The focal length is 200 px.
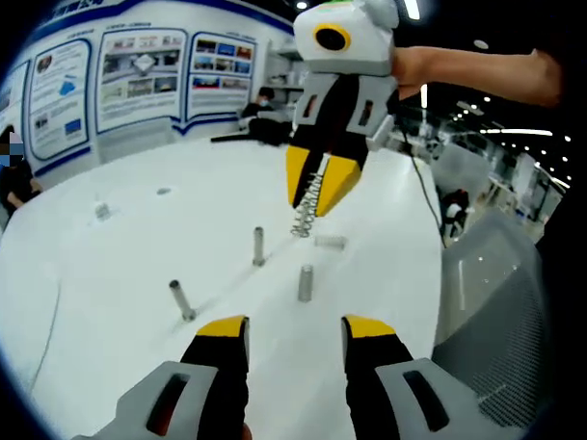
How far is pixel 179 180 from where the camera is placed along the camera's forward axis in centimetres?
48.8

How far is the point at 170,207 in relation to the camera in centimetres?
37.0

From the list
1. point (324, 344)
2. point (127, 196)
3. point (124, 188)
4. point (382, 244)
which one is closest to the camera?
point (324, 344)

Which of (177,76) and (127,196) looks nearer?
(127,196)

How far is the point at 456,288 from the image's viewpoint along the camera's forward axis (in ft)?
0.86

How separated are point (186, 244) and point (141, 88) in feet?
6.72

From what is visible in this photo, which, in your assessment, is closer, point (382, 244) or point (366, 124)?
point (366, 124)

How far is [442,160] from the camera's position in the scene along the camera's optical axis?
43.70 inches

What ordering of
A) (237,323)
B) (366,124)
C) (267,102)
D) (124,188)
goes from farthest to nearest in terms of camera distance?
(267,102) → (124,188) → (366,124) → (237,323)

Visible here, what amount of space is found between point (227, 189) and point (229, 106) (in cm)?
229.8

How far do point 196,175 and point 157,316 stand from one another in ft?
1.43

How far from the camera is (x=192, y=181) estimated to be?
48.7 cm

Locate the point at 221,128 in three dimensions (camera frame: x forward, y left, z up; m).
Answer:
(2.276, 0.906, 1.155)

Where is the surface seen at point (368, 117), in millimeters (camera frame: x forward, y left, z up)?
(138, -59, 80)

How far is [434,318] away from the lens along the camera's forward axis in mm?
211

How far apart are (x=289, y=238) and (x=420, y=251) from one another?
10.18 inches

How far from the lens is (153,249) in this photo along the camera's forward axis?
26.3cm

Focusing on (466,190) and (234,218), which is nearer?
(234,218)

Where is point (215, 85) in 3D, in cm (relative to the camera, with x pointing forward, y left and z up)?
(188.7, 90.9, 158.5)

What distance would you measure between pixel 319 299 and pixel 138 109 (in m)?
2.20

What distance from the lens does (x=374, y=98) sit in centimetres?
13.0

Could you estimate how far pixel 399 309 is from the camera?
0.748ft

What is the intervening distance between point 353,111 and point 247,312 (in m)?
0.23
